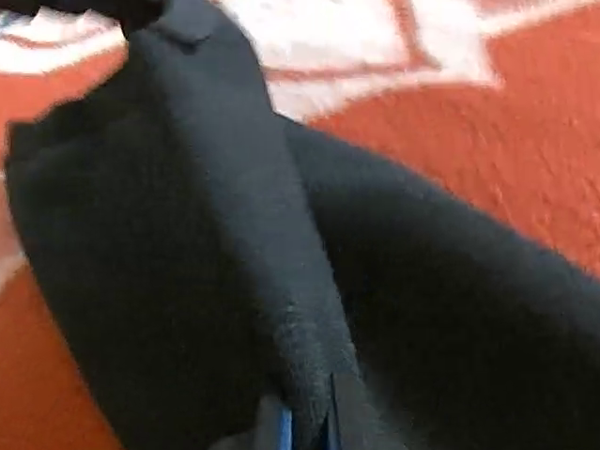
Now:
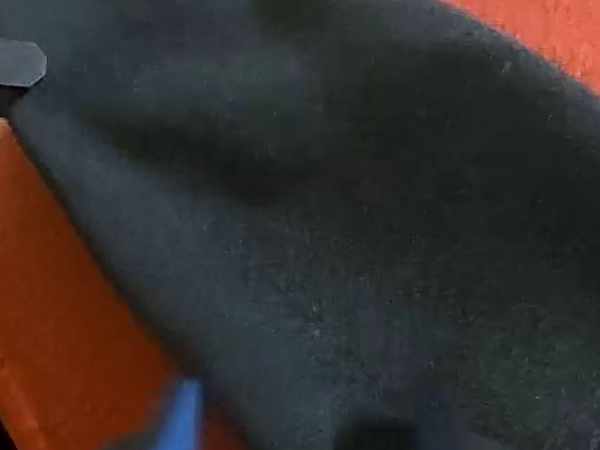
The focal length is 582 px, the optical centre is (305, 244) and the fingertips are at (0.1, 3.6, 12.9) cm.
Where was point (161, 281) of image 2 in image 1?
[140, 429]
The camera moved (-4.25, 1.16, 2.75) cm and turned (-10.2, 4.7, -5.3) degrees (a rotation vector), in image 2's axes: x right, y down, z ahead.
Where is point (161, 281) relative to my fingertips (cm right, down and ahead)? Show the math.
Same point in image 1: (140, 429)
Lens distortion: too large to triangulate
Depth: about 16.8 cm
Right of the camera = (x - centre x) * depth / focal length = (161 - 305) * 16.8 / 582 = -4.2 cm
Down from the camera = (y - centre y) * depth / focal length = (281 - 244) * 16.8 / 582 = 1.1 cm
Offset = (right, down, depth) - fingertips = (-4.2, 1.1, 16.8) - (0.1, 3.6, 12.9) = (-4.3, -2.5, 3.9) cm
Would the fingertips close on that exact spot? no
